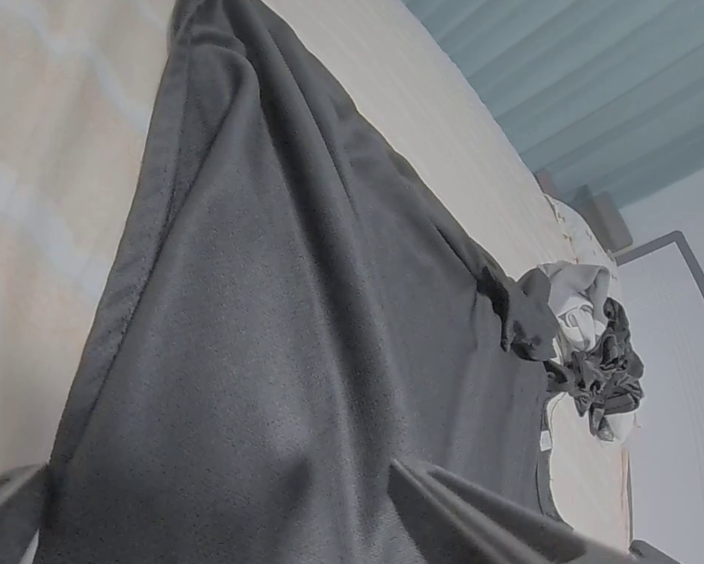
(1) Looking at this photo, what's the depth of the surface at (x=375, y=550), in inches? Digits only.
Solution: 6.1
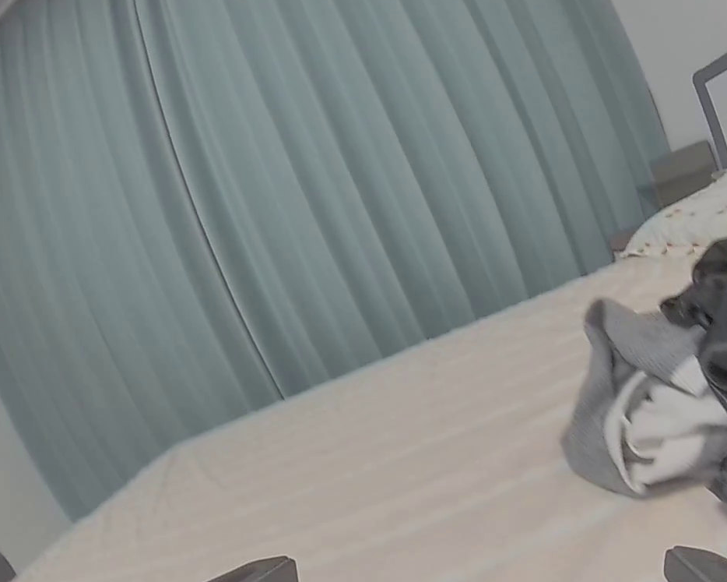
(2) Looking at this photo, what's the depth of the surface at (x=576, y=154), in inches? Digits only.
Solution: 51.3
